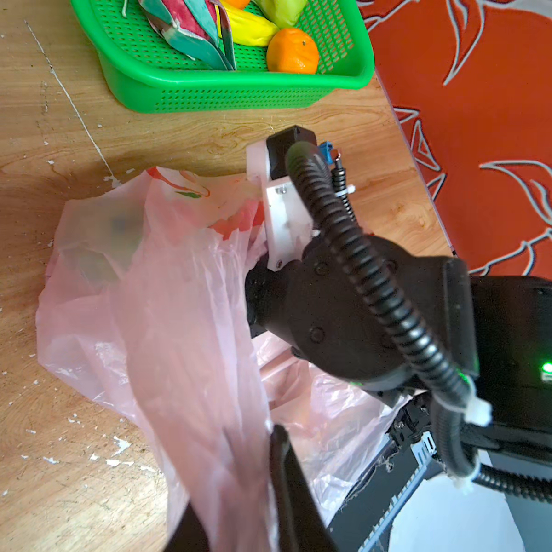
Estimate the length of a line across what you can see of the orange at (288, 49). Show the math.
Actual span ≈ 7.0 cm
Edge pixels: (267, 49), (317, 51)
Apparent span = sqrt((317 - 267)^2 + (51 - 49)^2) = 50 px
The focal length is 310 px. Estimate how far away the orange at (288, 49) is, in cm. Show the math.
Distance from the camera = focal length * actual span / apparent span = 310 * 7.0 / 50 = 43.4 cm
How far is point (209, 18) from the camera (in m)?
0.347
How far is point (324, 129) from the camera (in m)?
0.500
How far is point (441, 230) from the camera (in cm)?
59.4
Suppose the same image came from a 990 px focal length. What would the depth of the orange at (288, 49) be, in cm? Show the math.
Distance from the camera = focal length * actual span / apparent span = 990 * 7.0 / 50 = 138.6 cm
